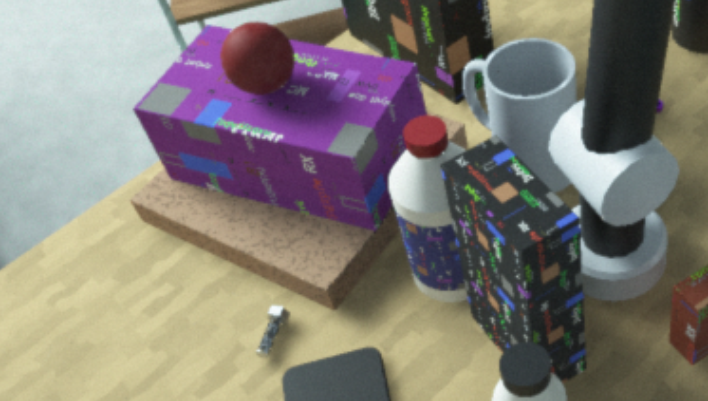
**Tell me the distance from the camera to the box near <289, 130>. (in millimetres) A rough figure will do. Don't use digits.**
seven hundred twenty-nine millimetres

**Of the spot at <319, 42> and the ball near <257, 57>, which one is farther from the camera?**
the spot at <319, 42>

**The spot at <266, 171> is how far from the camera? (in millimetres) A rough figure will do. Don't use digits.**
seven hundred sixty-four millimetres

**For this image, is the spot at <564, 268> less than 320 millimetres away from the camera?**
no

